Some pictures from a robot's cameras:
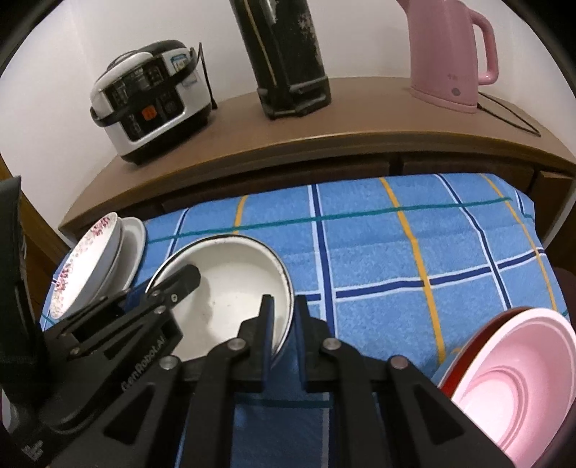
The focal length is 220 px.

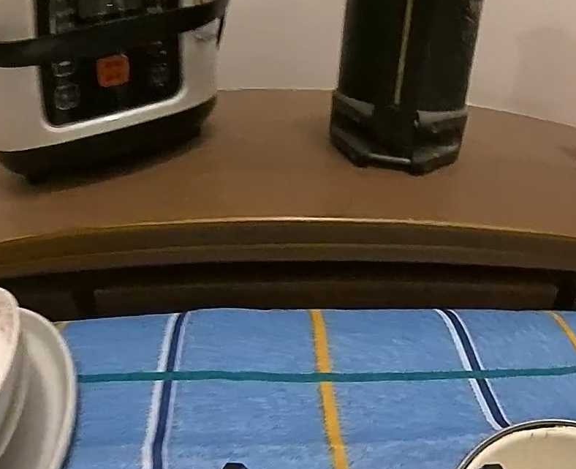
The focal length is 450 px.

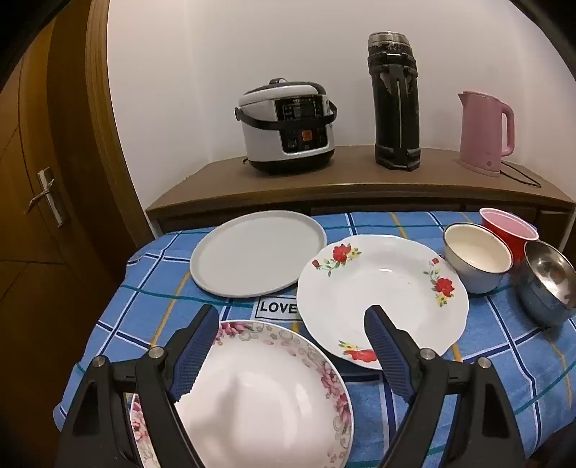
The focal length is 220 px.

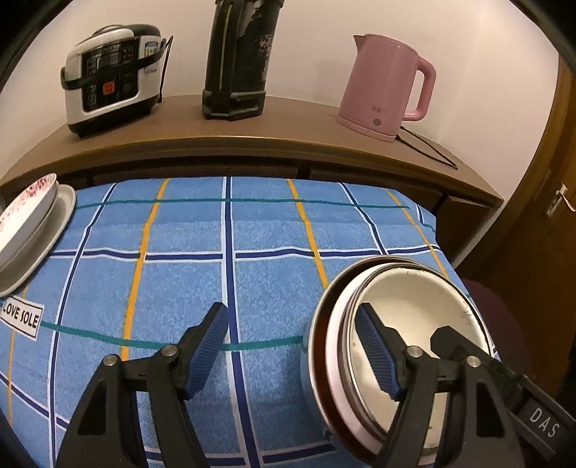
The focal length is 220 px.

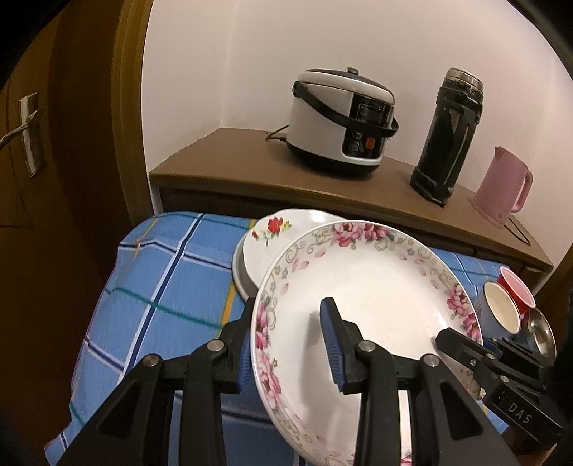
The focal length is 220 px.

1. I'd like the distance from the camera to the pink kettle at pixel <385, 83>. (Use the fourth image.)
Approximately 313 mm.
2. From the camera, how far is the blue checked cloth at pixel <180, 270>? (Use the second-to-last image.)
About 164 mm.
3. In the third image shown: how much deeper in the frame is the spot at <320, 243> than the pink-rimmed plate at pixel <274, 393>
It's 155 mm deeper.
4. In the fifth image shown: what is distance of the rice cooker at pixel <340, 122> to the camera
318 mm from the camera.
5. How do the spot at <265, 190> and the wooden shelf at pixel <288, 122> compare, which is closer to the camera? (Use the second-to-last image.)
The spot at <265, 190> is in front.
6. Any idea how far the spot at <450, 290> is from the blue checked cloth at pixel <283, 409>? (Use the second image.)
About 148 mm.
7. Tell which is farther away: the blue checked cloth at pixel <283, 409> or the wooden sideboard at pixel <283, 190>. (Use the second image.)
Farther: the wooden sideboard
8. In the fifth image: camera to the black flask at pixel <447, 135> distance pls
Maybe 330 mm.
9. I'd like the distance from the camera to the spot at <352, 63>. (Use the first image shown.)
I'd estimate 405 mm.
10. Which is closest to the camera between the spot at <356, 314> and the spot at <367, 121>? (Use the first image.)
The nearer one is the spot at <356, 314>.
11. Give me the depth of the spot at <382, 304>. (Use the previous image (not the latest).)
Estimated at 126 mm.
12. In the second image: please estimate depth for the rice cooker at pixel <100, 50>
Approximately 278 mm.
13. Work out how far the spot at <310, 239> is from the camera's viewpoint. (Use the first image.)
Depth: 190 mm.
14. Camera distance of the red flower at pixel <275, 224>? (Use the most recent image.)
It's roughly 288 mm from the lens.
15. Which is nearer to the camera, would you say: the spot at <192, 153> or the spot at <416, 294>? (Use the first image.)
Should be the spot at <416, 294>.
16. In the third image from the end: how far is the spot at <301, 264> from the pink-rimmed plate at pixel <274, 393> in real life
164 mm or so.
